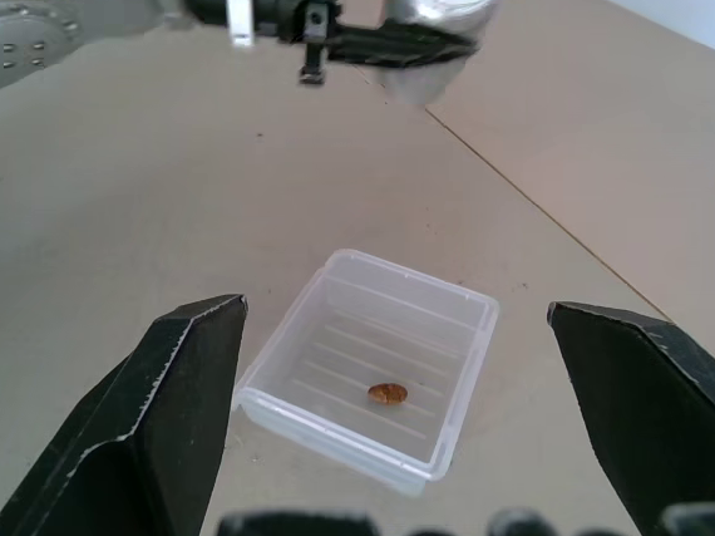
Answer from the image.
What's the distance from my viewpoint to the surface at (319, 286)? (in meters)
approx. 0.29 m
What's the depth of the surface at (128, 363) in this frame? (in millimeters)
approx. 68 mm
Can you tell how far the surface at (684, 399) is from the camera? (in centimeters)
approx. 7 cm
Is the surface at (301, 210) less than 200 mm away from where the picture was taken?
no
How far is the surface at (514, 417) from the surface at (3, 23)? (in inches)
approx. 12 in
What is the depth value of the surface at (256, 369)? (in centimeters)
approx. 24 cm
